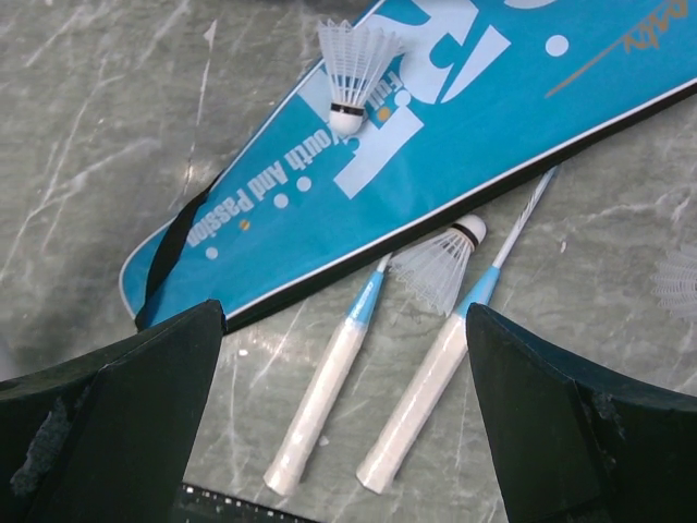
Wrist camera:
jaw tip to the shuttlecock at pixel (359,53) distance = 233 mm
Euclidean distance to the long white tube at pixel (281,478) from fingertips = 272 mm
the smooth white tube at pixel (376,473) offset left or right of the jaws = right: 21 mm
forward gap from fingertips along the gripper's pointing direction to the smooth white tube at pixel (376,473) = 7 mm
